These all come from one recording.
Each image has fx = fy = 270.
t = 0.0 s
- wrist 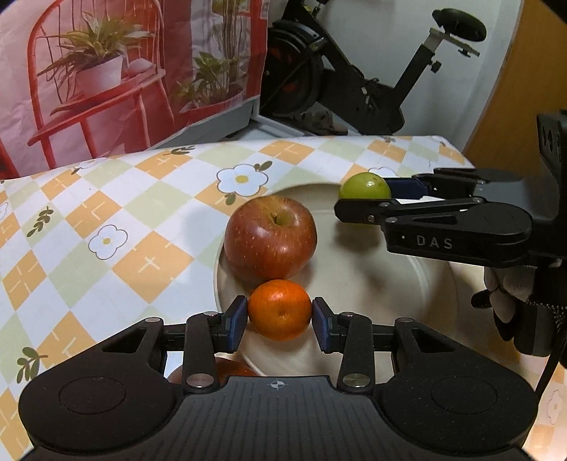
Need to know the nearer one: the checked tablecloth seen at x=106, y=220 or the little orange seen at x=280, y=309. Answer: little orange
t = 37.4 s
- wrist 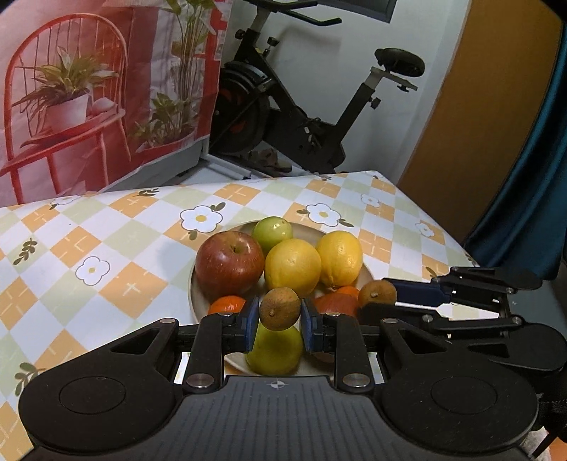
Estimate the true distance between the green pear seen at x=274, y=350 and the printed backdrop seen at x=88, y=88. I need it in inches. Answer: 31.7
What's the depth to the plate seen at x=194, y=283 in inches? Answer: 9.2
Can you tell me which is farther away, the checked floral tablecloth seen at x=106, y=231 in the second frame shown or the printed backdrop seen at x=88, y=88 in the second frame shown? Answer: printed backdrop
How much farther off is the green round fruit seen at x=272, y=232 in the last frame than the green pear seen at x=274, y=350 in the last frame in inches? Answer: 3.6
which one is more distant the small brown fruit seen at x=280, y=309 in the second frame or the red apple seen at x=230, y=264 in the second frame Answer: red apple
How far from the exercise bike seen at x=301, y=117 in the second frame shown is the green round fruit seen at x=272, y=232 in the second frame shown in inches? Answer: 30.3
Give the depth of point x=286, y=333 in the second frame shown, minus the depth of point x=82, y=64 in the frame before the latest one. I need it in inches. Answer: -8.4
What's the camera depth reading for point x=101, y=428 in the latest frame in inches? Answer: 1.4
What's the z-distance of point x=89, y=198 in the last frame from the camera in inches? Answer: 12.7
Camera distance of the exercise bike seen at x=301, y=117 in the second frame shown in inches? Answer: 35.5
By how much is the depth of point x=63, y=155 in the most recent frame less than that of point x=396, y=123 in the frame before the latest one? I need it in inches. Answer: 16.9
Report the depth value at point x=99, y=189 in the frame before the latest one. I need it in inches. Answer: 10.1
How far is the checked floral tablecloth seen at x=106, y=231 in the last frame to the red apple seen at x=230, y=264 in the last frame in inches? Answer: 7.5
